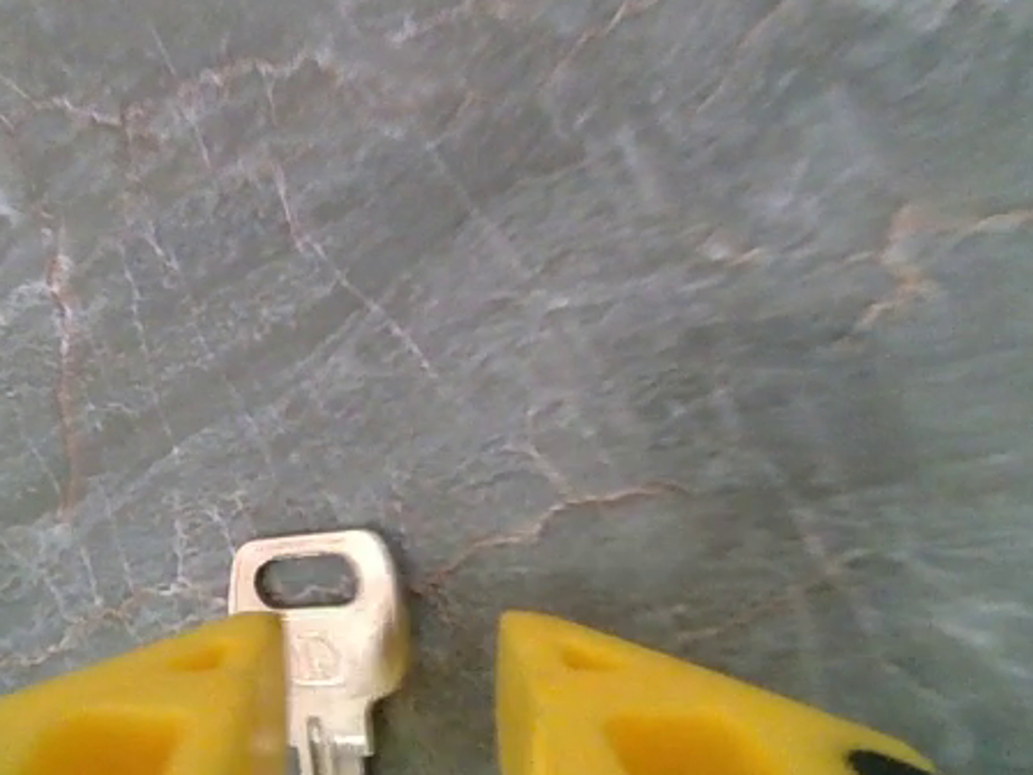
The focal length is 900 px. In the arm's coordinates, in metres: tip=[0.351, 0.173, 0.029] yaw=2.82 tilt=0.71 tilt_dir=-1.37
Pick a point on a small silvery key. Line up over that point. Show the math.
Small silvery key: pixel (319, 637)
Where the gripper would land: (439, 633)
Offset right in the picture ≈ -0.014 m
Offset up in the picture ≈ -0.002 m
Picture right, in the arm's axes = (cos(yaw), sin(yaw)) = (cos(2.82), sin(2.82)) = (-0.949, 0.316)
Picture up, in the arm's axes = (-sin(yaw), cos(yaw)) = (-0.316, -0.949)
Move = offset right * picture right + offset up * picture up = -0.014 * (-0.949, 0.316) + (-0.002) * (-0.316, -0.949) = (0.014, -0.003) m
Target = tip + move = (0.351, 0.173) + (0.014, -0.003) = (0.365, 0.170) m
Distance to move = sqrt(0.014^2 + (-0.003)^2) = 0.014 m
Lined up before the move (within 0.02 m)? 0.014 < 0.02, so yes
